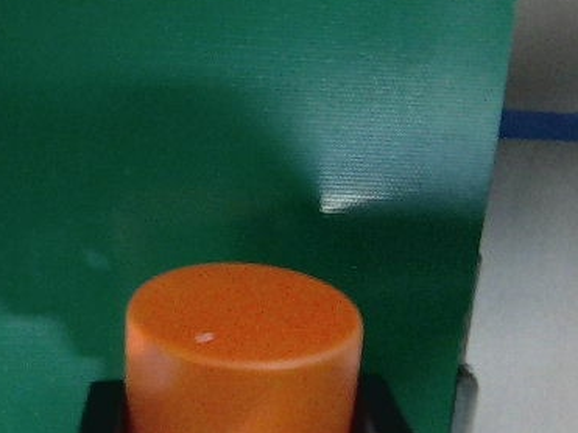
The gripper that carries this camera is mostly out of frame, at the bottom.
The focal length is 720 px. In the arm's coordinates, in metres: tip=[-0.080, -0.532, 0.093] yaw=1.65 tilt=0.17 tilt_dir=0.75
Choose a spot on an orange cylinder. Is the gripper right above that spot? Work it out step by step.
Orange cylinder: at (242, 352)
Where the gripper would land: (242, 412)
Offset right in the picture ≈ -0.005 m
Offset up in the picture ≈ 0.027 m
Picture right, in the arm's axes = (cos(yaw), sin(yaw)) = (cos(1.65), sin(1.65)) = (-0.079, 0.997)
Picture up, in the arm's axes = (-sin(yaw), cos(yaw)) = (-0.997, -0.079)
Move = offset right × picture right + offset up × picture up = -0.005 × (-0.079, 0.997) + 0.027 × (-0.997, -0.079) = (-0.027, -0.007) m
Target = tip + move = (-0.080, -0.532) + (-0.027, -0.007) = (-0.107, -0.539) m
Distance to move = √((-0.027)² + (-0.007)²) = 0.028 m
Lined up (within 0.02 m)? 0.028 ≥ 0.02, so no
